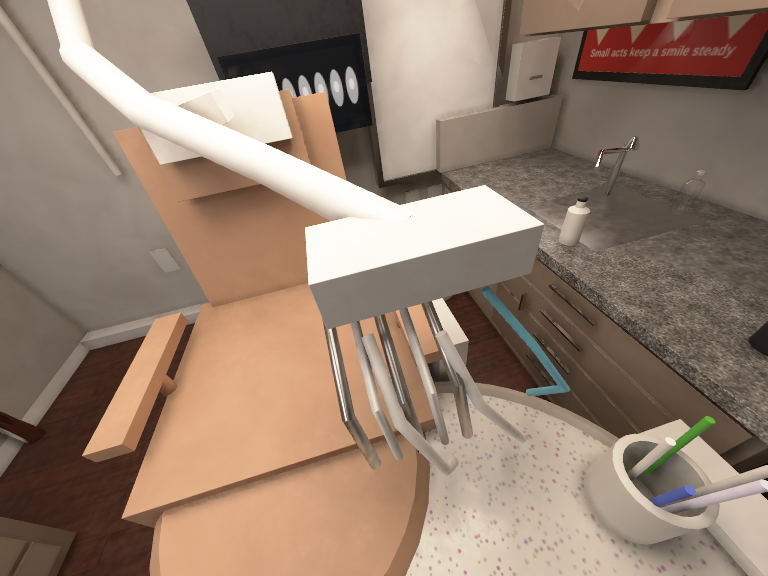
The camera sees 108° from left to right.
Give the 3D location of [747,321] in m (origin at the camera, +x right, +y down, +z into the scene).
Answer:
(1.258, 0.116, 0.969)

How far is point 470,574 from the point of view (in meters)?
0.73

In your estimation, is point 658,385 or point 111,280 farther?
point 111,280

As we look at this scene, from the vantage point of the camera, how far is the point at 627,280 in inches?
46.64

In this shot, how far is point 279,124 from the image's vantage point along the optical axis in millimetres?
1116

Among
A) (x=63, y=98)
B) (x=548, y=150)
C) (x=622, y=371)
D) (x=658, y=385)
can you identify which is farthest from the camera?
(x=548, y=150)

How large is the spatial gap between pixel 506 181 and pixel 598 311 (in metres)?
1.26

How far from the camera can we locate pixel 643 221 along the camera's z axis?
58.42 inches

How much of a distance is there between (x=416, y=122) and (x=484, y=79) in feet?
1.91

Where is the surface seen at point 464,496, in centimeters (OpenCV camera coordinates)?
(24.5, 63.5, 85.3)

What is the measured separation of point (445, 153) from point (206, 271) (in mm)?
1939

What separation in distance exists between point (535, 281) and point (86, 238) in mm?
3294

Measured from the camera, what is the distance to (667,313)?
1036mm

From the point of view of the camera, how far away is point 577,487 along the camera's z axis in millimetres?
834

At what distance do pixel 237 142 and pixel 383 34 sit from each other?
5.447ft

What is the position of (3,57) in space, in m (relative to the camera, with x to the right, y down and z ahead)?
(-2.133, -1.292, 1.570)

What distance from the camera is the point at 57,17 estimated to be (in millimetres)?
980

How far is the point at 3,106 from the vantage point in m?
1.68

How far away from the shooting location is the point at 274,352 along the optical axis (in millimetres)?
1273

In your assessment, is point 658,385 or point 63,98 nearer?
point 658,385

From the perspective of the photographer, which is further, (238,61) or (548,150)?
(548,150)

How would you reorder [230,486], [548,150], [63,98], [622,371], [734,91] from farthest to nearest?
[548,150] → [63,98] → [734,91] → [622,371] → [230,486]

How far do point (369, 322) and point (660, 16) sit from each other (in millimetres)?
1425
